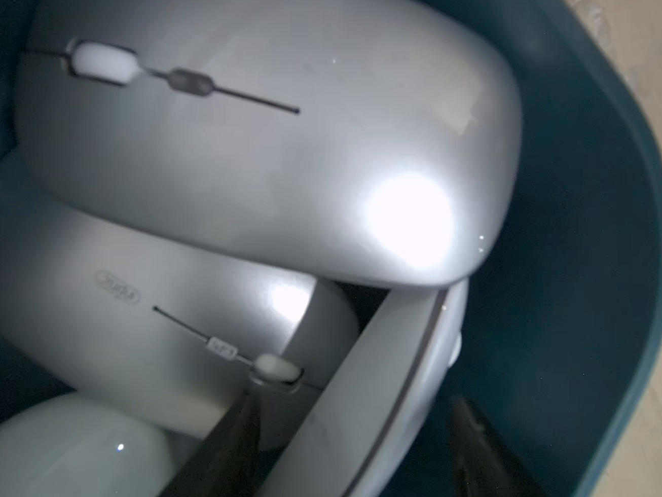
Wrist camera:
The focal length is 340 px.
> In your own frame, how far and which ways do you need to move to touch the larger silver mouse at (255, 126)? [inches] Roughly is fine. Just the number. Use signs: + is right and up and forward.
(-1, 3, 0)
